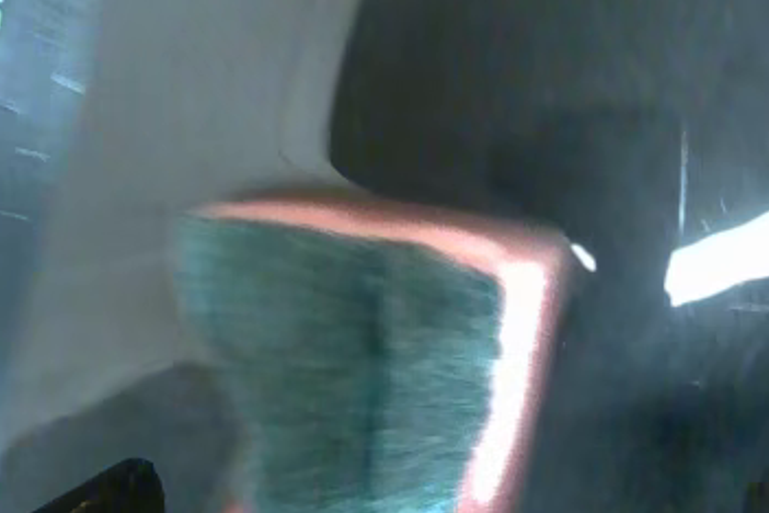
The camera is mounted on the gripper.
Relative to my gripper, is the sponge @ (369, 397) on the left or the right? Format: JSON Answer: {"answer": "left"}
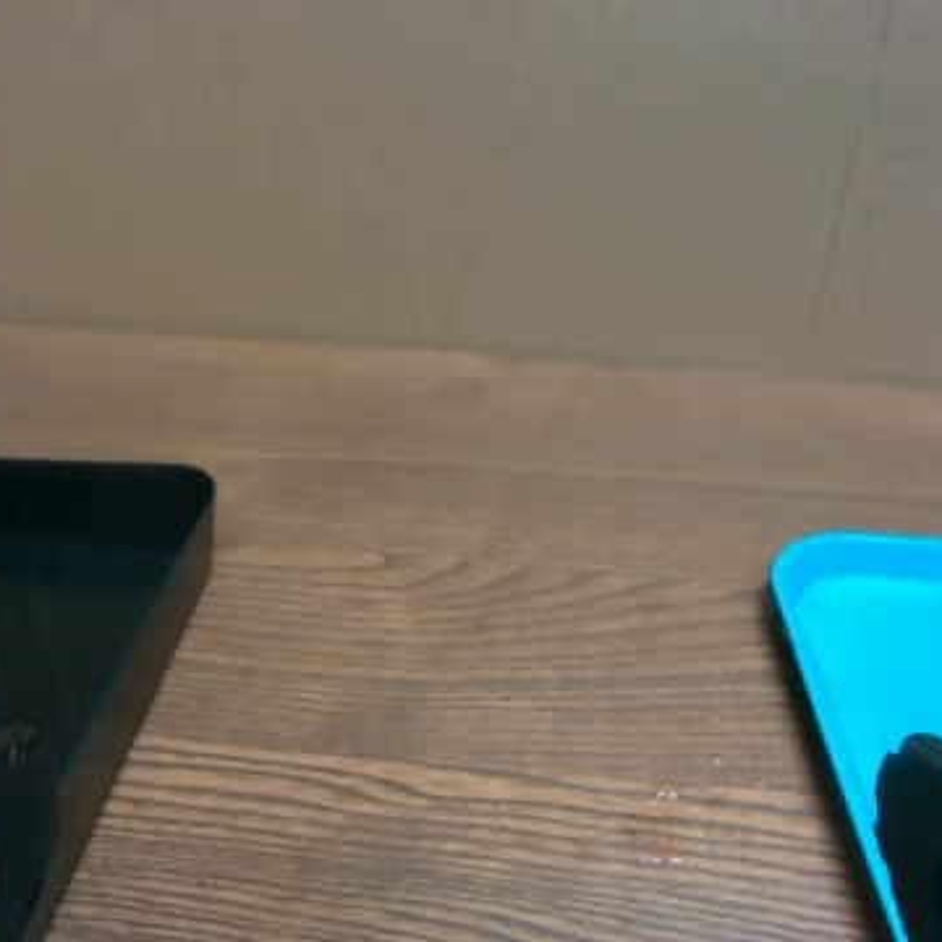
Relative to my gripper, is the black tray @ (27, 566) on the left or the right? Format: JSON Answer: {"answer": "left"}
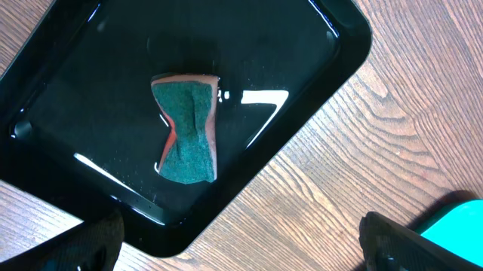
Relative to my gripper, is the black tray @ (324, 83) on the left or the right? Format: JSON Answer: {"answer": "right"}
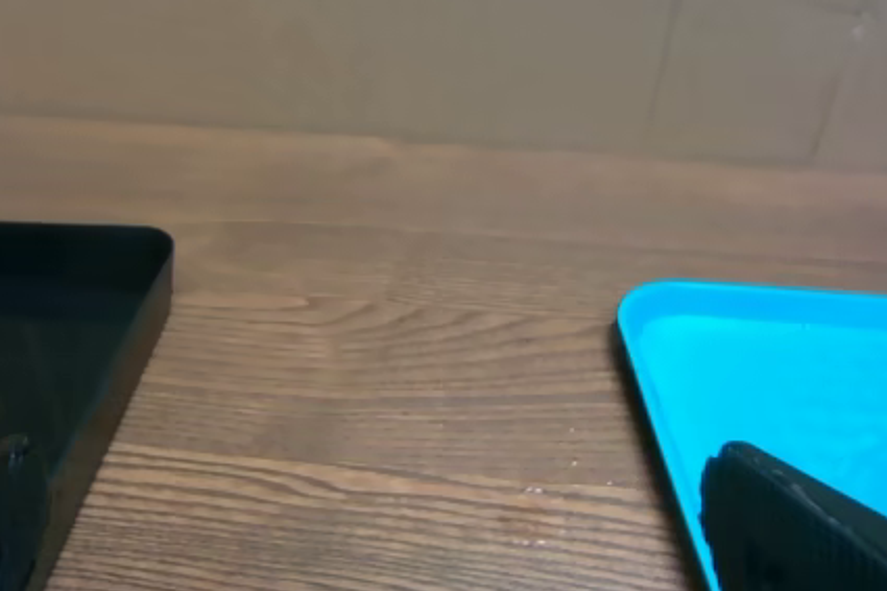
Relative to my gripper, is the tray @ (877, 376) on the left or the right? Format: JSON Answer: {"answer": "right"}
